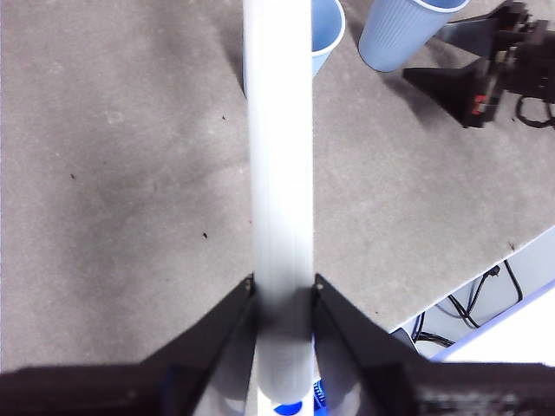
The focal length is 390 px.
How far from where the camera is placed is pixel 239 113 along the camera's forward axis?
395 millimetres

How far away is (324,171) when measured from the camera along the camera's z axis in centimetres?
39.8

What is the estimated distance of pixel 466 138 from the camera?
45.1 cm

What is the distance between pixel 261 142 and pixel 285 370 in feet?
0.22

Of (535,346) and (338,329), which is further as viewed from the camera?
(535,346)

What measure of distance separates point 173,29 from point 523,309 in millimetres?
461

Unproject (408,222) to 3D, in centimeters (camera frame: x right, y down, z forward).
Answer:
(12.6, 1.4, 40.1)

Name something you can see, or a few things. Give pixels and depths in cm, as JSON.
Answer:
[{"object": "cup brush", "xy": [280, 155], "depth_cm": 10.9}]

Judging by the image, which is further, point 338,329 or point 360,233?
point 360,233

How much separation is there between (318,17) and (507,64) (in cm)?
17.5

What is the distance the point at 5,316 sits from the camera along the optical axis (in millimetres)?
297

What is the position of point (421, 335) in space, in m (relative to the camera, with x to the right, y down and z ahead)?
(0.412, 0.381, 1.184)

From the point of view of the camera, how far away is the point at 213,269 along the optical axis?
1.127ft

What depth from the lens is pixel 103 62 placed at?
14.93 inches

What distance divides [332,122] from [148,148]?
0.615 feet

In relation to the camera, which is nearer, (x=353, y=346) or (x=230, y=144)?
(x=353, y=346)

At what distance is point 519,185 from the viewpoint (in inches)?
17.62

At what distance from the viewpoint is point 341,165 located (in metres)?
0.40
